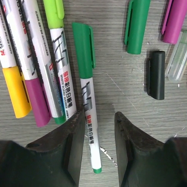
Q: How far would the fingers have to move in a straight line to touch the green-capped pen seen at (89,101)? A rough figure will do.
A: 0.02 m
